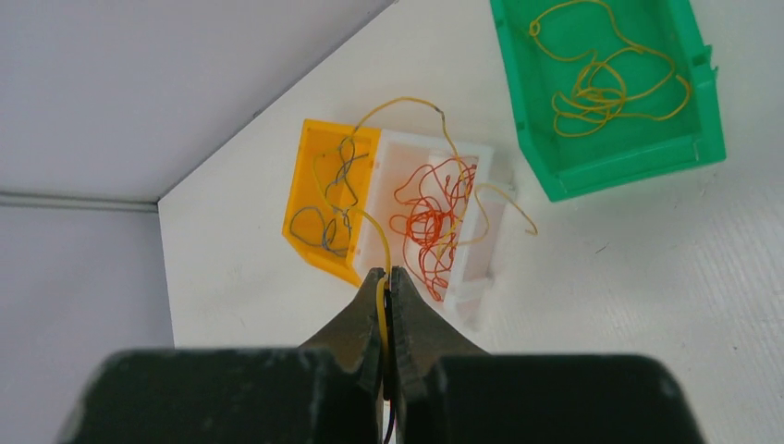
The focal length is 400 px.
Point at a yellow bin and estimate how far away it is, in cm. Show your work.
Location: (319, 230)
Endpoints: (321, 268), (339, 124)
Apparent size = √((339 - 321)² + (268 - 124)²) = 145 px
Real size ≈ 17.6 cm
Distance from the camera = focal length · real size / apparent size = 400 · 17.6 / 145 = 48.6 cm
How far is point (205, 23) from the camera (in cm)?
49.3
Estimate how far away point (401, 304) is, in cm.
10.2
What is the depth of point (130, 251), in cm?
84.9
